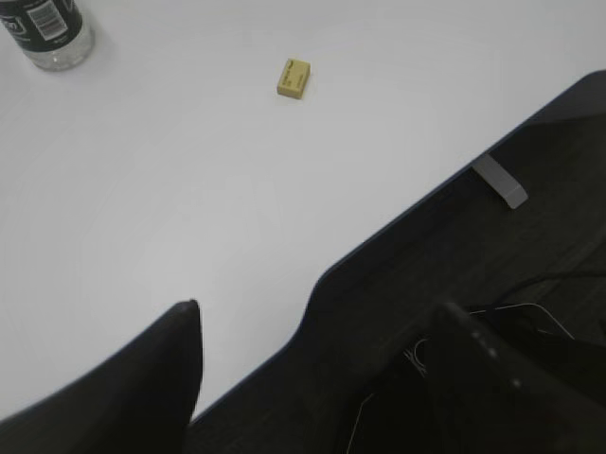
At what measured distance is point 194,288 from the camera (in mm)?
329

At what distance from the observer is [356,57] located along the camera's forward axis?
42.2 cm

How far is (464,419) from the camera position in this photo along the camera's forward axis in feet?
0.317

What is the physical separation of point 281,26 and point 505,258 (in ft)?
2.866

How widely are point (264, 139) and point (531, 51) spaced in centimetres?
26.0

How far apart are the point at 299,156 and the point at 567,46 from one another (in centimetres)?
27.4

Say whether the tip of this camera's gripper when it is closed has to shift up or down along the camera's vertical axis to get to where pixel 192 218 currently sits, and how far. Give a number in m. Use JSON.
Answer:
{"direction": "up", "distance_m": 0.027}

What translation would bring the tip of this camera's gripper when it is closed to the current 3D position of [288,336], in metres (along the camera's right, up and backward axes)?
(-0.013, -0.053, -0.196)

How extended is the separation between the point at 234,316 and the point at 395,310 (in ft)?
2.540

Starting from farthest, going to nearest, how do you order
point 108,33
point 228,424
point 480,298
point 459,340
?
point 480,298, point 228,424, point 108,33, point 459,340

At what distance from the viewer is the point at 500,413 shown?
0.261ft

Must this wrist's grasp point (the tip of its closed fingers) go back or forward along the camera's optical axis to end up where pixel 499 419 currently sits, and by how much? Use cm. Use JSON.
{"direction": "back", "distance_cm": 4.0}

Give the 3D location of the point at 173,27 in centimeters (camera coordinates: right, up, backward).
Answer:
(-11.9, 16.9, -43.0)

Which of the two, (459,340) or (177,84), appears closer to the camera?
(459,340)

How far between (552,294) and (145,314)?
1015mm

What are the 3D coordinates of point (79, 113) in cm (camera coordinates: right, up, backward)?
(-18.5, 8.1, -38.8)

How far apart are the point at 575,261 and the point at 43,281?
113.1 cm

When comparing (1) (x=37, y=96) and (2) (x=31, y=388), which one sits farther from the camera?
(1) (x=37, y=96)

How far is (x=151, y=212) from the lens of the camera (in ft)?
1.155

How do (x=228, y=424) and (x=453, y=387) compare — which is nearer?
(x=453, y=387)

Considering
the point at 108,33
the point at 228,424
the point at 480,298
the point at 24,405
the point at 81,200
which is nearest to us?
the point at 24,405

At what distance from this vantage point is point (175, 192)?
0.360 metres

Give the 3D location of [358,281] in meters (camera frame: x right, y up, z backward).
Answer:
(0.125, -0.159, -1.065)

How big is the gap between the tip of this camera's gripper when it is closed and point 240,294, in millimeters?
214

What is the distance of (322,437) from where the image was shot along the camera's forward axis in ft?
3.043

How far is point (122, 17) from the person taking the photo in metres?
0.433

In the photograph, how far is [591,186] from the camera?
46.77 inches
